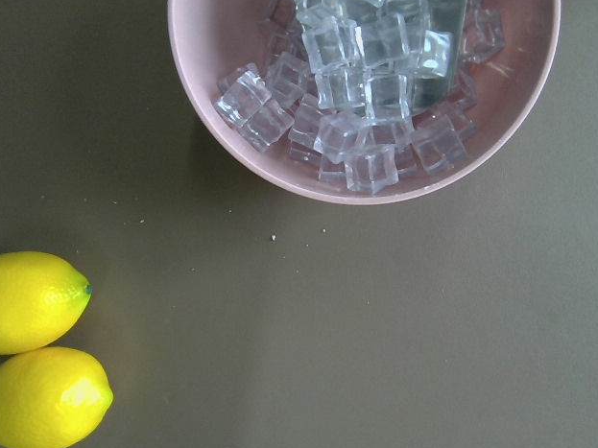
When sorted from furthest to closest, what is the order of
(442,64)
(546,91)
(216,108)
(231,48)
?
(546,91) → (231,48) → (216,108) → (442,64)

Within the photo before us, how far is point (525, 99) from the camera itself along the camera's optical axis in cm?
22.8

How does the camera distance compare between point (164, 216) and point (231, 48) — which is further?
point (164, 216)

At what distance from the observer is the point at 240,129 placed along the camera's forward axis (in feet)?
0.86

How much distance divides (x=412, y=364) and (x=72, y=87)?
1.070ft

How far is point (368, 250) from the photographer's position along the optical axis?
0.33m

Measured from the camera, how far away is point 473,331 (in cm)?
32.5

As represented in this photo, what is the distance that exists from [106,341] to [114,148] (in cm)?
14.6

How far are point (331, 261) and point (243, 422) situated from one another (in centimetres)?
13.8

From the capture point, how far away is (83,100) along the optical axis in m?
0.33

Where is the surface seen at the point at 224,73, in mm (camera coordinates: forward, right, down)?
(281, -47, -96)

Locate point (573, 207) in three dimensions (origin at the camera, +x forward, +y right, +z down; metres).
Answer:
(0.319, 0.198, -0.012)

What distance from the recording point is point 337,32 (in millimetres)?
236

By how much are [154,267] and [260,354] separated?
0.10m

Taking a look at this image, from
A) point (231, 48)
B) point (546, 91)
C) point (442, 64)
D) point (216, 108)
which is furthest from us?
point (546, 91)

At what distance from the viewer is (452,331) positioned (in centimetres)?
32.5

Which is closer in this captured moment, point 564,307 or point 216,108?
point 216,108

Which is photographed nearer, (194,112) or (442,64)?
(442,64)

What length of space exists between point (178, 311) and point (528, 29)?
0.957 ft

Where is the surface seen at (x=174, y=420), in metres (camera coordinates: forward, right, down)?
(0.336, -0.094, 0.148)

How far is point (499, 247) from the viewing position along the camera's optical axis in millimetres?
322

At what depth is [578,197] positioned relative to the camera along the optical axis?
1.045 feet

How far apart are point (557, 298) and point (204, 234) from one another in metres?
0.26
